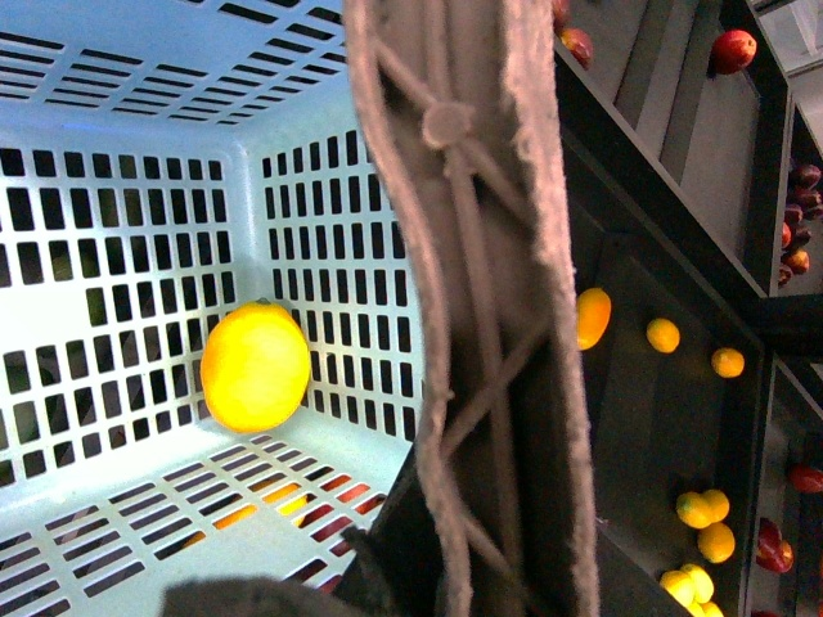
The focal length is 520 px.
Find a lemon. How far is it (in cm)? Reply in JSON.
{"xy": [256, 366], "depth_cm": 29.6}
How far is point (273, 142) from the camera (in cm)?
31.1
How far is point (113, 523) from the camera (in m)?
0.251
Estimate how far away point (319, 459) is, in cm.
30.5
